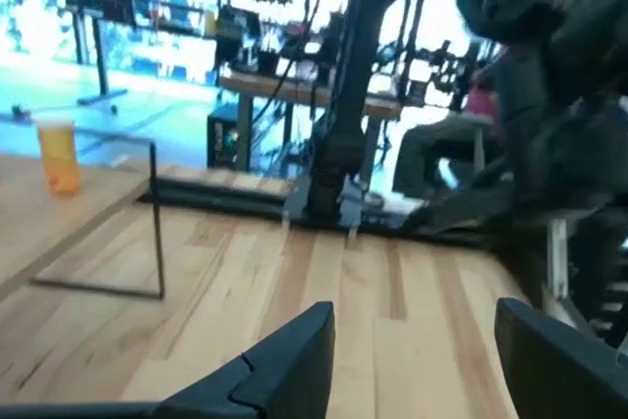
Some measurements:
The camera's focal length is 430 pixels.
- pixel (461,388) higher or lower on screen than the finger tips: lower
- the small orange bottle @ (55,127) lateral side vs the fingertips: left
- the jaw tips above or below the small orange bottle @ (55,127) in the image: below
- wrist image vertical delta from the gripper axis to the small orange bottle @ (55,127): up by 2.8 cm
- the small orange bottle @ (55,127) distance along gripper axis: 24.0 cm
